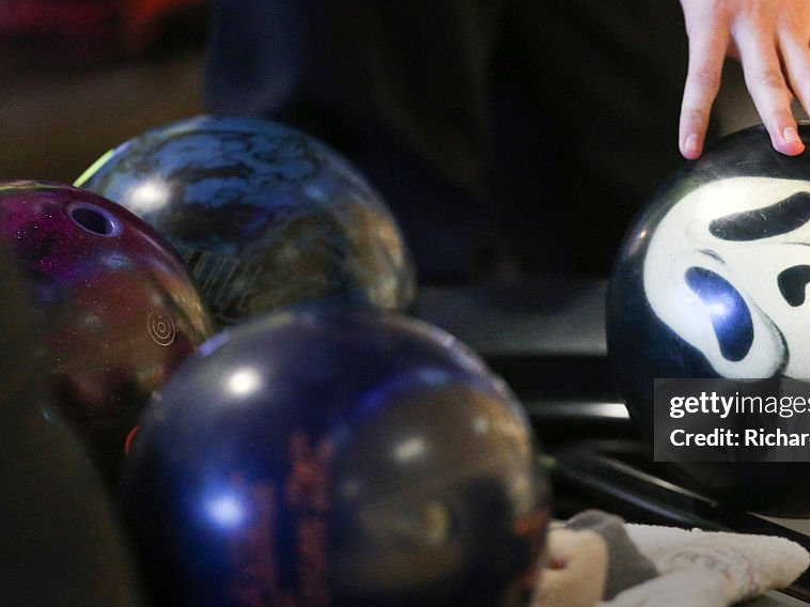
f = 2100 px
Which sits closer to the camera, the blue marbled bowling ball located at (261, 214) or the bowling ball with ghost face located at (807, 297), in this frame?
The bowling ball with ghost face.

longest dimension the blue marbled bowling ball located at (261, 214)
Around 0.206 meters.

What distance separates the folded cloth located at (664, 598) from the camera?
Around 1.060 meters.

